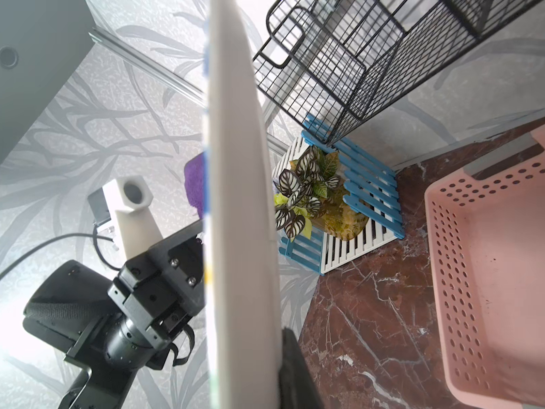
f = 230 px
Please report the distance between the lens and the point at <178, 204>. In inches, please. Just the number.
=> 28.2
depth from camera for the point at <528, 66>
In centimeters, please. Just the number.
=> 36.6
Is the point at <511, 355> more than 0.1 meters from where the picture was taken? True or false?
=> true
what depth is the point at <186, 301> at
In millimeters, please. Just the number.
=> 193
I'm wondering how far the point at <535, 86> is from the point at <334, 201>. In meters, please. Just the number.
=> 0.381
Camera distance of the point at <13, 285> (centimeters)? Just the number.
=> 56.4
